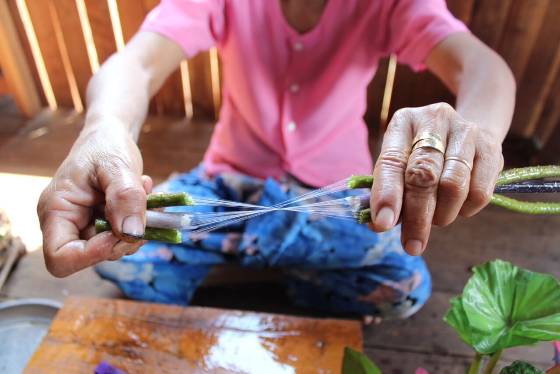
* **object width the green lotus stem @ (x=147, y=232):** 0.8 cm.
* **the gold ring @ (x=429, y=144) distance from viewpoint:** 38.2 cm.
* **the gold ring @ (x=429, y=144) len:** 1.9 cm.
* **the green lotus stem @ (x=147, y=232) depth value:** 41.4 cm.
